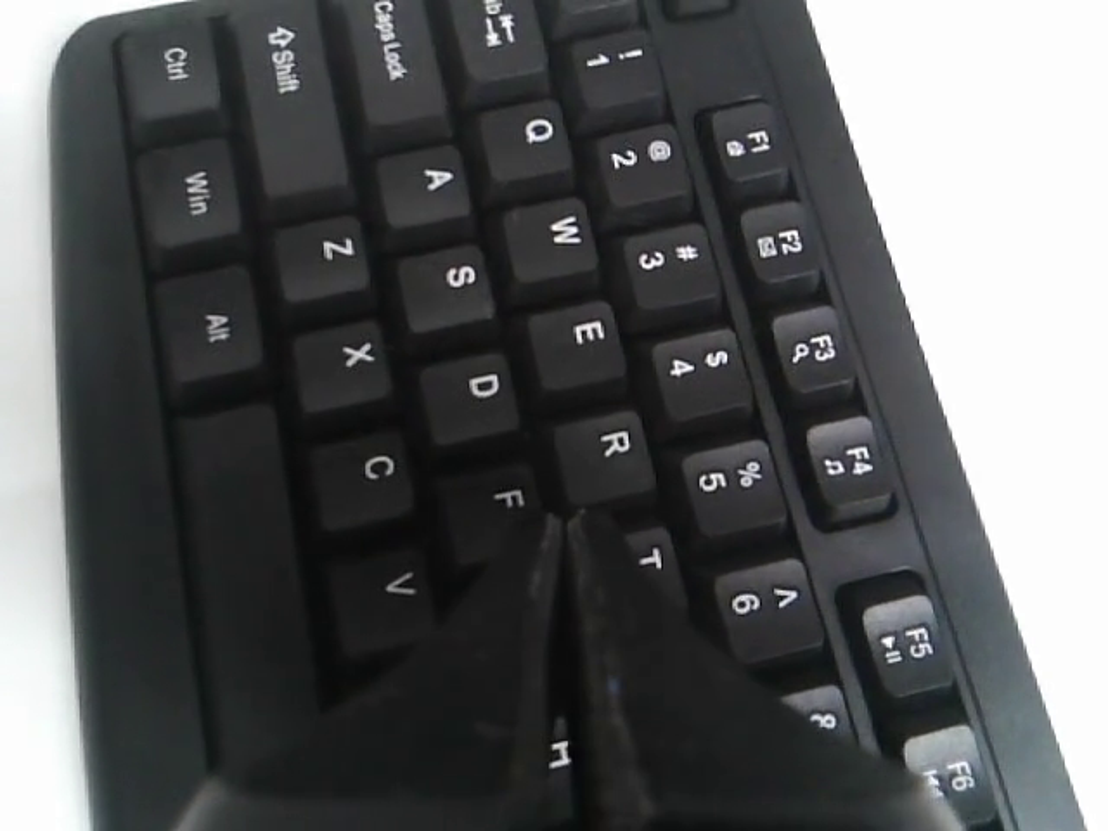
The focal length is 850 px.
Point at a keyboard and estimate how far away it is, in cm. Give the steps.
Location: (225, 502)
Edges: (61, 415), (940, 415)
Apparent span = 940 − 61 = 879 px
True span ≈ 14.4 cm
Distance = focal length × true span ÷ apparent span = 850 × 14.4 ÷ 879 = 13.9 cm
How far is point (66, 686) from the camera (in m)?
0.14
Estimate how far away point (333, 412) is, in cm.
13.6
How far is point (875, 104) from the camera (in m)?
0.17
